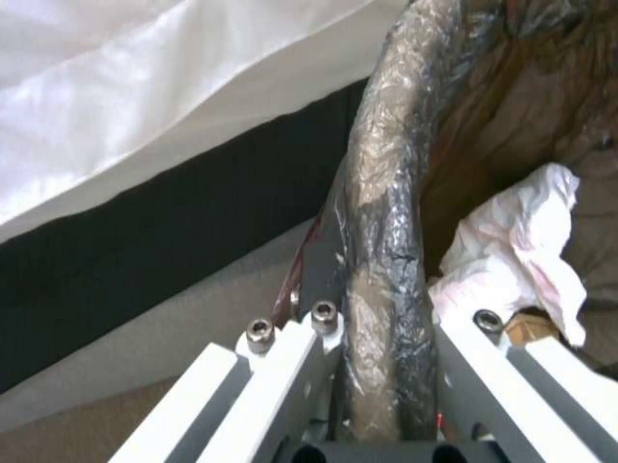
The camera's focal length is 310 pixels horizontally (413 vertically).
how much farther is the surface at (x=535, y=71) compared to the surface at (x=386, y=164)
Approximately 72 mm.

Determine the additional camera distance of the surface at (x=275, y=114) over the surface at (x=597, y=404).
Approximately 212 mm.

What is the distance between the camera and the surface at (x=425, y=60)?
Approximately 119 mm.

